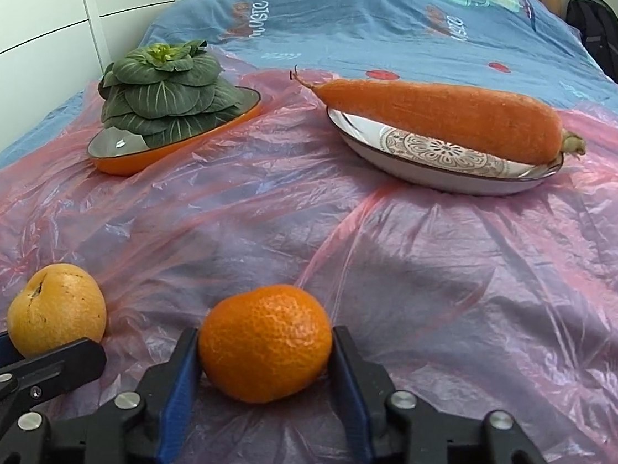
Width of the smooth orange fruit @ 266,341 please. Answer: About 4.3 cm, judging by the image.
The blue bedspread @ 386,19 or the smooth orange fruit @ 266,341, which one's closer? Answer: Going with the smooth orange fruit.
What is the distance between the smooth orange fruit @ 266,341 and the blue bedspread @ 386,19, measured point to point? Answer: The distance is about 84.9 cm.
